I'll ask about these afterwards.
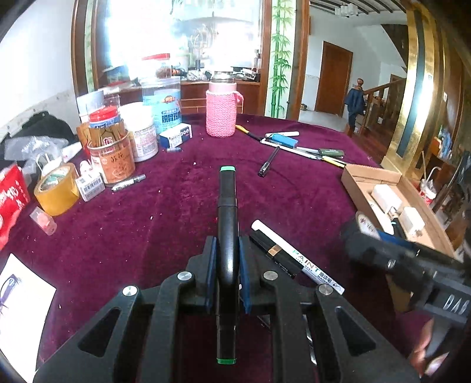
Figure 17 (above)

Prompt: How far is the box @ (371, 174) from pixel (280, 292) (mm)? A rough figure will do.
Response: As the crow flies, the box @ (371, 174) to pixel (280, 292) is 401 millimetres.

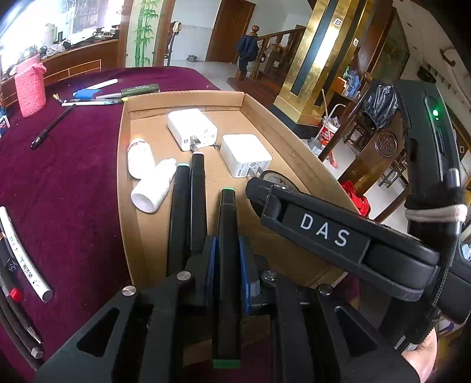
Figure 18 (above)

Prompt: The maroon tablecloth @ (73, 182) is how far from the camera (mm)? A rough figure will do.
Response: In camera coordinates, the maroon tablecloth @ (73, 182) has a depth of 152 millimetres.

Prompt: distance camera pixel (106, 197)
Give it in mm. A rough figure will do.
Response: The camera is separated from pixel (106, 197) by 155 millimetres.

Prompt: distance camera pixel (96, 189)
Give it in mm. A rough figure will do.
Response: The picture puts pixel (96, 189) at a depth of 157 millimetres.

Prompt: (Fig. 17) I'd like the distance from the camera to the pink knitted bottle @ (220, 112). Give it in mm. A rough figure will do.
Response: The distance from the camera to the pink knitted bottle @ (220, 112) is 412 millimetres.

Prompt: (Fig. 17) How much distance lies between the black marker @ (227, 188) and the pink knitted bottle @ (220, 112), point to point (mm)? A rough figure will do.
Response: Measured point to point, the black marker @ (227, 188) and the pink knitted bottle @ (220, 112) are 339 millimetres apart.

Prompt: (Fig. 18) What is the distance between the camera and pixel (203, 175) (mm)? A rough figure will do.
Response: From the lens, pixel (203, 175) is about 176 millimetres away.

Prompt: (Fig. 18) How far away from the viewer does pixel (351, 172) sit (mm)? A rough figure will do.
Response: Looking through the camera, pixel (351, 172) is about 593 millimetres away.

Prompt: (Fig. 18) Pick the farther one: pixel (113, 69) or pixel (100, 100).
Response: Comparing pixel (100, 100) and pixel (113, 69), the more distant object is pixel (113, 69).

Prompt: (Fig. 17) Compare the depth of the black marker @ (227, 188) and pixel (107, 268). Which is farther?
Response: Of the two, the black marker @ (227, 188) and pixel (107, 268), the farther is pixel (107, 268).

